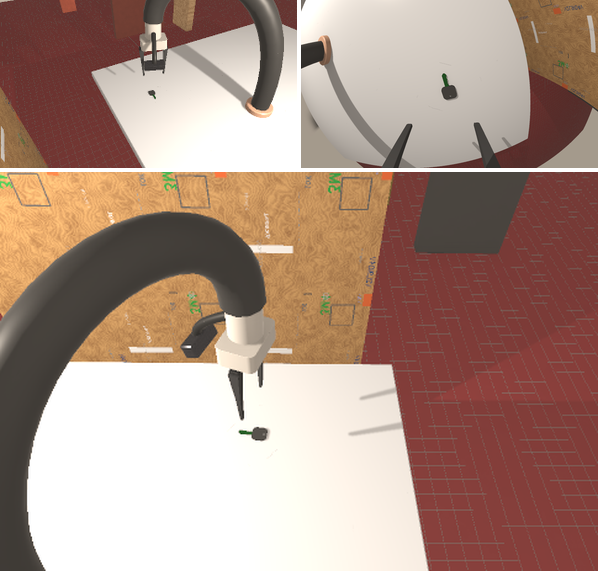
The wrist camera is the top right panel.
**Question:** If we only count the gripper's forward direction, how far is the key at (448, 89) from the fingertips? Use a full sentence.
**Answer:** Measured along the approach axis, the fingertips are short of the key at (448, 89) by 93 millimetres.

